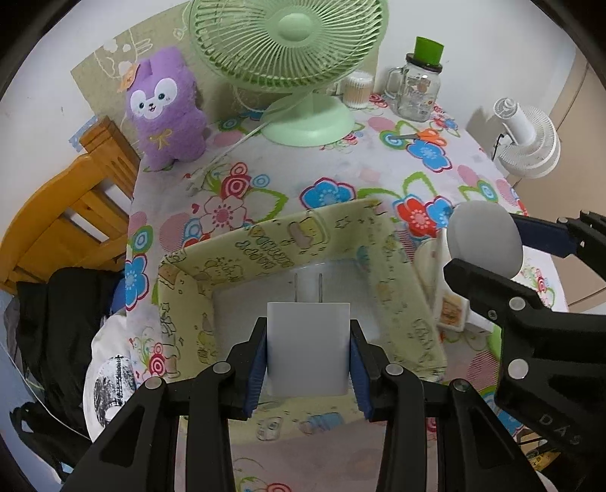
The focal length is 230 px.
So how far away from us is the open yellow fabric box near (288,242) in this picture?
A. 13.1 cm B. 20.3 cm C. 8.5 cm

B. 20.3 cm

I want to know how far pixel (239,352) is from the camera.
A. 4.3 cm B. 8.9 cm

B. 8.9 cm

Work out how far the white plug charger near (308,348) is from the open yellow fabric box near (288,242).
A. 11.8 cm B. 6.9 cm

A. 11.8 cm

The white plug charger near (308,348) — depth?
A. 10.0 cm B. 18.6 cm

A. 10.0 cm

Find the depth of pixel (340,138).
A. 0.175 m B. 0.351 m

B. 0.351 m

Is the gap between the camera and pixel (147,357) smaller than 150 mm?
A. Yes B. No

B. No

